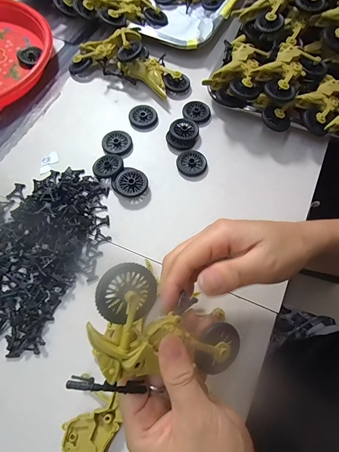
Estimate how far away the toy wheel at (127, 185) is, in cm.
33.8
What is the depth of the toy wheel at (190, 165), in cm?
35.7
